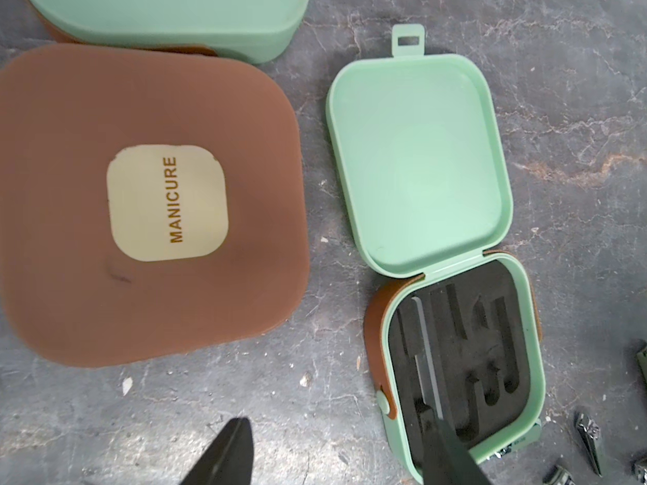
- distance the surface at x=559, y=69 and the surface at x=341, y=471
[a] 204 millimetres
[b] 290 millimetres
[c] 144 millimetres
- [b]
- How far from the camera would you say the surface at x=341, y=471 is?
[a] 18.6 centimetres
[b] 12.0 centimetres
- [a]
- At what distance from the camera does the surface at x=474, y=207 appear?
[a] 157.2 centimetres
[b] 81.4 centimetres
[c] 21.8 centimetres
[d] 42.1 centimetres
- [c]
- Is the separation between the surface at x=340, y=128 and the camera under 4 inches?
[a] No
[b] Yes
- [a]
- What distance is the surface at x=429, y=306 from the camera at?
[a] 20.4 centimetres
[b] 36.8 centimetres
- [a]
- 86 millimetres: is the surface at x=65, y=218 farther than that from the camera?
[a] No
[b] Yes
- [b]
